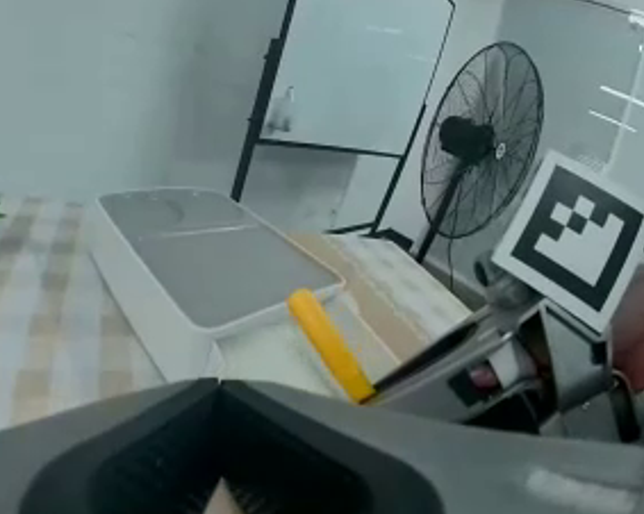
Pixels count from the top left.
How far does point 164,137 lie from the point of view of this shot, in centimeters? About 101.6 centimeters.
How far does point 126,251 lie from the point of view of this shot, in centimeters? About 29.4 centimeters.
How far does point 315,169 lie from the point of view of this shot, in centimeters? About 177.0 centimeters.
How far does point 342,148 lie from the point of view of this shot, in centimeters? About 137.4 centimeters.
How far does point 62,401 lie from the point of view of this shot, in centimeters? About 21.5 centimeters.
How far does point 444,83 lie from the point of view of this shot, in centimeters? About 247.9 centimeters.
